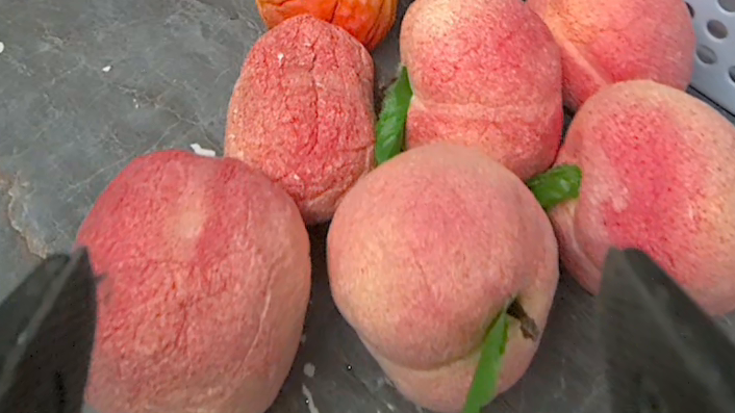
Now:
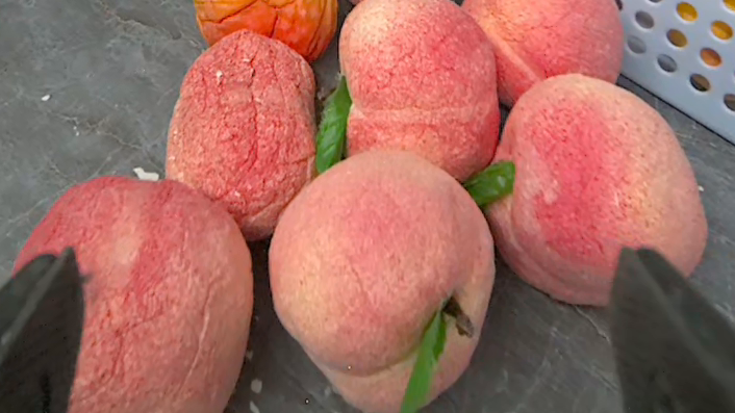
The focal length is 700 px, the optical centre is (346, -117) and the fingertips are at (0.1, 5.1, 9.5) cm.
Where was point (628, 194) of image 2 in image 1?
[703, 207]
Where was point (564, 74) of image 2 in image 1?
[634, 79]
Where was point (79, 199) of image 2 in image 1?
[145, 170]
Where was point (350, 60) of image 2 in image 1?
[412, 51]
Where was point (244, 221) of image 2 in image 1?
[302, 204]
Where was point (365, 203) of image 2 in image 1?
[431, 196]
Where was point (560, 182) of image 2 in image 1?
[631, 190]
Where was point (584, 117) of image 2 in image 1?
[658, 124]
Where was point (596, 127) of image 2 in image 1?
[670, 136]
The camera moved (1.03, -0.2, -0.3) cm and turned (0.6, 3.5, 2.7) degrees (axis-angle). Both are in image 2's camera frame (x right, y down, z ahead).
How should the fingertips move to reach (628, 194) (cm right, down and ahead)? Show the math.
In image 1: (703, 207)
Lens distortion: small
Without the rotation = (703, 207) rotated by (-0.6, -3.5, -2.7) degrees = (667, 191)
Parallax in x = 667 − 628 = 39 px
Pixels from centre = 667 − 346 = 321 px
Depth = (focal length × move right − pixels from centre × move ahead) ÷ parallax = (700 × 1.03 − 321 × (-0.3)) ÷ 39 = (721 − (-96.3)) ÷ 39 = 817.3 ÷ 39 = 21.0 cm
Right of the camera ≈ 8.5 cm
Down from the camera ≈ 8.7 cm
From the fingertips = (right, down, depth) − fingertips = (8.5, 8.7, 21.0) − (0.1, 5.1, 9.5) = (8.4, 3.6, 11.5) cm
Would closing now pinch that exact spot? no
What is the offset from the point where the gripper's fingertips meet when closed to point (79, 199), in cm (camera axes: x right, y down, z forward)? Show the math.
In image 1: (145, 170)
Lens distortion: small
Without the rotation = (145, 170) rotated by (-0.6, -3.5, -2.7) degrees = (111, 195)
Parallax in x = 111 − 79 = 32 px
Pixels from centre = 111 − 346 = -235 px
Depth = (focal length × move right − pixels from centre × move ahead) ÷ parallax = (700 × 1.03 − (-235) × (-0.3)) ÷ 32 = (721 − 70.5) ÷ 32 = 650.5 ÷ 32 = 20.3 cm
Right of the camera ≈ -7.7 cm
Down from the camera ≈ 8.5 cm
From the fingertips = (right, down, depth) − fingertips = (-7.7, 8.5, 20.3) − (0.1, 5.1, 9.5) = (-7.8, 3.4, 10.8) cm
Would closing now pinch that exact spot? no
